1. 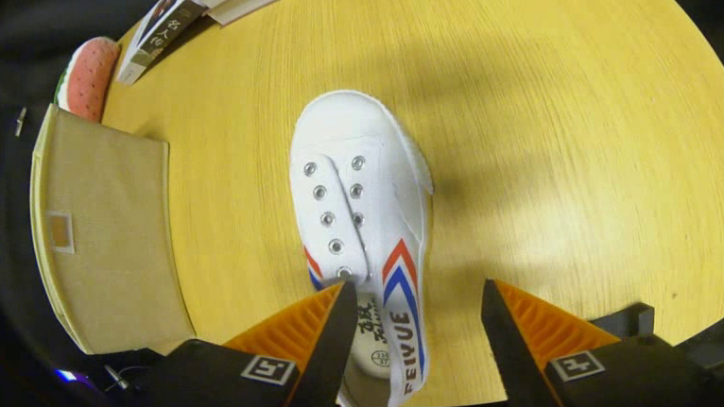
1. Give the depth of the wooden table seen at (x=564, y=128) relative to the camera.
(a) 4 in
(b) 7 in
(b) 7 in
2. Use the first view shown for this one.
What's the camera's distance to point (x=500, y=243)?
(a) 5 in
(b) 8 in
(b) 8 in
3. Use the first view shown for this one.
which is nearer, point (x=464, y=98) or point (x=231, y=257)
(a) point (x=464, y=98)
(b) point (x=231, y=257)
(a) point (x=464, y=98)
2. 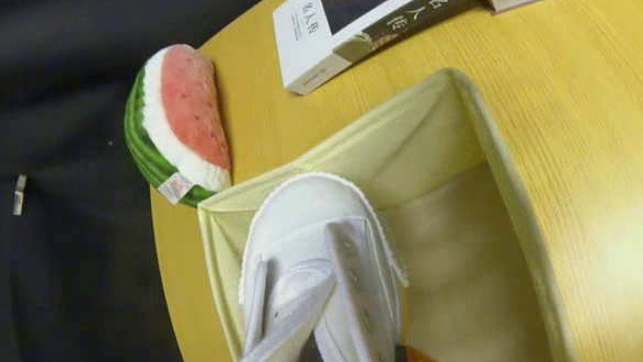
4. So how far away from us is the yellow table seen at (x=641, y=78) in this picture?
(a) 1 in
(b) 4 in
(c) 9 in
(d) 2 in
(c) 9 in
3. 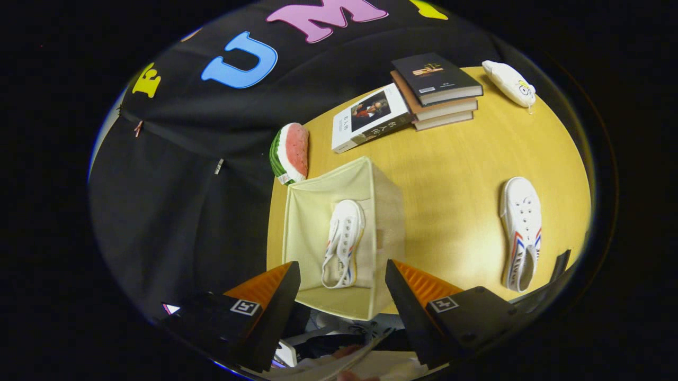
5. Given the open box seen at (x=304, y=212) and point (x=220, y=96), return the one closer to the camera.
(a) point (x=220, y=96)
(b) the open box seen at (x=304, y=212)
(b) the open box seen at (x=304, y=212)
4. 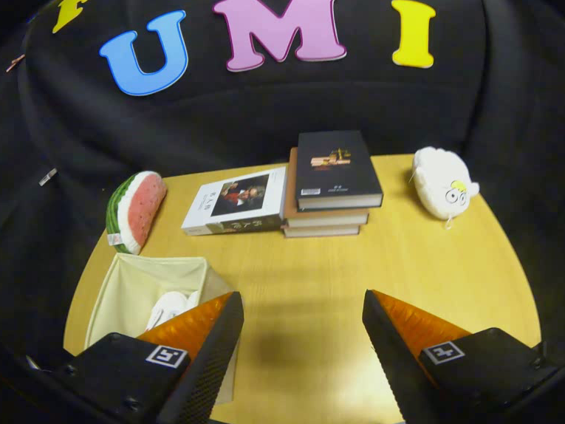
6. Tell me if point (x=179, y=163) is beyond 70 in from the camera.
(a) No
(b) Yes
(a) No
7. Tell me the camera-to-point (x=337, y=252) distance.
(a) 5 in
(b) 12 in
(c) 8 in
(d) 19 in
(d) 19 in
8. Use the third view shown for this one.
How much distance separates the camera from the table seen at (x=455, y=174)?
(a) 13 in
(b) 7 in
(a) 13 in
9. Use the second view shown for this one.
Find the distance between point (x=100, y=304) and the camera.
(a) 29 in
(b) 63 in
(a) 29 in
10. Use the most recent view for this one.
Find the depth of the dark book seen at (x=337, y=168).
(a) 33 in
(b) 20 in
(b) 20 in
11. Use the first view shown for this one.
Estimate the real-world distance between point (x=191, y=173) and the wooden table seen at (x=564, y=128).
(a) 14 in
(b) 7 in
(a) 14 in
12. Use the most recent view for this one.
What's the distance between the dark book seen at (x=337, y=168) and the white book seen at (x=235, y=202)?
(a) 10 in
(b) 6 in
(a) 10 in
